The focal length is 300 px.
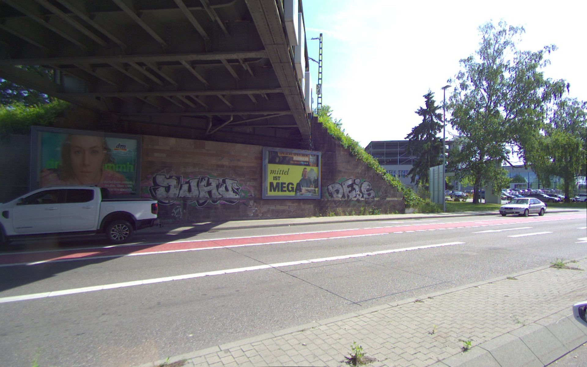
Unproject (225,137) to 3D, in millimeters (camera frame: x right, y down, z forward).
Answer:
(-4179, -2782, 17955)

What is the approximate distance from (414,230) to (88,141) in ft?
46.6

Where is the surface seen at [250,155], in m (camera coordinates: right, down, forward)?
(-2.54, -1.66, 16.94)

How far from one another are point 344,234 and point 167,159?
9465mm

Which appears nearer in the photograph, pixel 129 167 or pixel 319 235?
pixel 319 235

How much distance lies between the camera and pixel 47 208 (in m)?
8.83

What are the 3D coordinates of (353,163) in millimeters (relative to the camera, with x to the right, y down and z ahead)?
(3965, -1480, 20666)

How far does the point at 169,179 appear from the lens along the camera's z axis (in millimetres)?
14842

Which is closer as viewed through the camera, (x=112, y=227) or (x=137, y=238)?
(x=112, y=227)

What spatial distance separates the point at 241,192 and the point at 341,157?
24.1 ft

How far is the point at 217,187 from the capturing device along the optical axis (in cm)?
1601

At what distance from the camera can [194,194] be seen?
50.5 ft

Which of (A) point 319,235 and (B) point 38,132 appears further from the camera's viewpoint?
(B) point 38,132

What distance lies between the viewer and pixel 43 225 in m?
8.78

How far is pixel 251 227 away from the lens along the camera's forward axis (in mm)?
13613

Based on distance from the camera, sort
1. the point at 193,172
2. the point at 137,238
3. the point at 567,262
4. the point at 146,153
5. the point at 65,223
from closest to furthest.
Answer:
the point at 567,262, the point at 65,223, the point at 137,238, the point at 146,153, the point at 193,172

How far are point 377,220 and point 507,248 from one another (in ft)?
28.5

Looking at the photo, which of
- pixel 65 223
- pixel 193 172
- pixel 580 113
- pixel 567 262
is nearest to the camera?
pixel 567 262

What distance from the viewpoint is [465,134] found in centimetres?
3645

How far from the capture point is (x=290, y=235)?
422 inches

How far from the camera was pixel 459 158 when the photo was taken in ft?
118

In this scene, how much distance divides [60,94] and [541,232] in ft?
63.1

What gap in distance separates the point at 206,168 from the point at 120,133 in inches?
163
